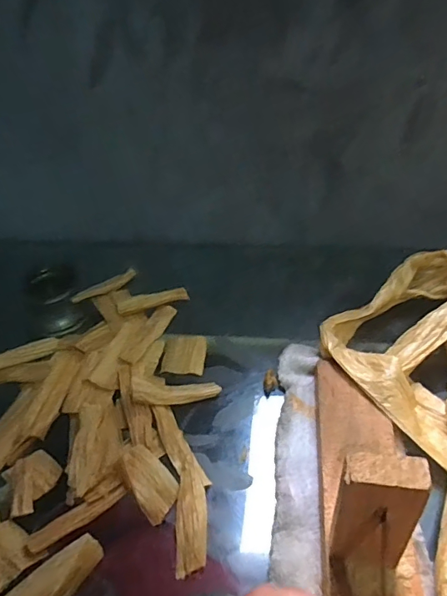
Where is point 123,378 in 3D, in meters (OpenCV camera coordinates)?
(-0.091, 0.074, 0.430)

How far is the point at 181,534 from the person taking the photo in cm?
33.2

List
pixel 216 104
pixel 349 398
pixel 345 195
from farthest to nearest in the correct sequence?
pixel 345 195 > pixel 216 104 > pixel 349 398

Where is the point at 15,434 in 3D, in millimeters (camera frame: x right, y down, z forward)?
(-175, 114, 394)

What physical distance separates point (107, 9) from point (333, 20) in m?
0.218

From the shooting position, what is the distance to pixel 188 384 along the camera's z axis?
44.4 centimetres

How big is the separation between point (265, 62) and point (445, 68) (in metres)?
0.183

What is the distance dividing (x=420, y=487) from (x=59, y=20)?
0.507 meters

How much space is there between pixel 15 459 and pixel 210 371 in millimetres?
183

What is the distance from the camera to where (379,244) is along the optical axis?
0.610 m

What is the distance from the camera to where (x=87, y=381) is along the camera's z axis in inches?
16.87

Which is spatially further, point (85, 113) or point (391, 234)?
point (391, 234)

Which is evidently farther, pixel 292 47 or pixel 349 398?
pixel 292 47

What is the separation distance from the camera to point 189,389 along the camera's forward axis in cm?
42.6

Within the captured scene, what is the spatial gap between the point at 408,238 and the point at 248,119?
0.841 ft

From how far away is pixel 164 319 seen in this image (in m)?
0.504

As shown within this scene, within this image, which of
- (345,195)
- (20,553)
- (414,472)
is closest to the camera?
(414,472)

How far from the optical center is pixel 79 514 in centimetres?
34.3

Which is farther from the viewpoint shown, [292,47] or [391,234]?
[391,234]

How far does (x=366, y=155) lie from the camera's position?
1.776ft

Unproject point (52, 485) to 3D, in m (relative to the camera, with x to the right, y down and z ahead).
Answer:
(-0.135, 0.147, 0.369)

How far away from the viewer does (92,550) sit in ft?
1.066

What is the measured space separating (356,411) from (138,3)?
425 millimetres
